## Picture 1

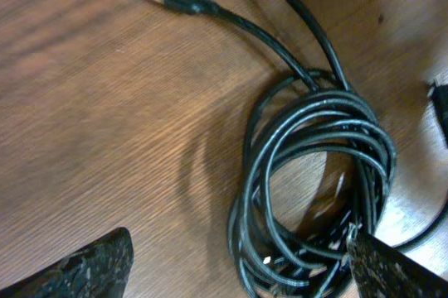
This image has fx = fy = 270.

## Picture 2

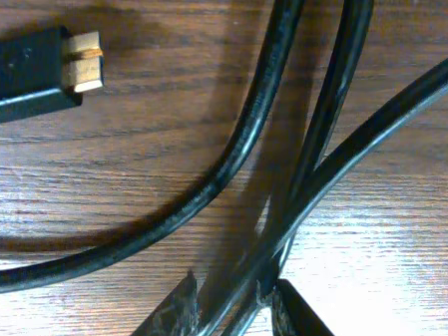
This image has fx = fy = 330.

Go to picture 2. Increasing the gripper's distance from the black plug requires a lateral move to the right.
